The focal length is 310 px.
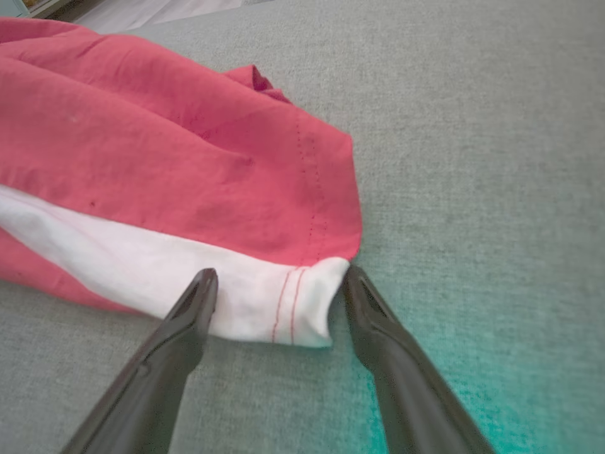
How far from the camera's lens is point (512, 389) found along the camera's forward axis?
0.269 feet

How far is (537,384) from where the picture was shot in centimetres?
8.2

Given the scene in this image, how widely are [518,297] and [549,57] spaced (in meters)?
0.14

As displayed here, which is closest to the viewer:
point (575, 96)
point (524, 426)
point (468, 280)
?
point (524, 426)

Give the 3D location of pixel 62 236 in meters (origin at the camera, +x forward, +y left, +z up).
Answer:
(0.115, 0.096, -0.004)

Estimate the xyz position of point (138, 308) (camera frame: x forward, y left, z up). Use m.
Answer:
(0.105, 0.059, -0.029)

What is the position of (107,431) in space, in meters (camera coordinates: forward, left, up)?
(0.051, 0.036, -0.038)

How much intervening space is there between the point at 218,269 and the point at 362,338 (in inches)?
2.15

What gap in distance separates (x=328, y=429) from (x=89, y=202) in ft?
0.42

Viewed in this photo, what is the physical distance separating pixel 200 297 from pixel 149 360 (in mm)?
25

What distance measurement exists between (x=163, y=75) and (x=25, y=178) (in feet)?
0.26

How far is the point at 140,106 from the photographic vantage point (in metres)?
0.14

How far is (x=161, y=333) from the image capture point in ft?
0.25

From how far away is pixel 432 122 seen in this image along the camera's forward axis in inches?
5.59

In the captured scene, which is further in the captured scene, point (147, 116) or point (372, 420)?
point (147, 116)

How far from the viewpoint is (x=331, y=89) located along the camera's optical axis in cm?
16.8

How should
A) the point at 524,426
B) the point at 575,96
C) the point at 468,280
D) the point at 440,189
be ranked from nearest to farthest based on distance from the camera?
the point at 524,426 → the point at 468,280 → the point at 440,189 → the point at 575,96

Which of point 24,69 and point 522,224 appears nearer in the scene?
point 522,224

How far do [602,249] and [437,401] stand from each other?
0.267ft

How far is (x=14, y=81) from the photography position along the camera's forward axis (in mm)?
136

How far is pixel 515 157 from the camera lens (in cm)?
12.5

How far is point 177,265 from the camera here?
0.11 meters

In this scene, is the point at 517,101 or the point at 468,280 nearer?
the point at 468,280
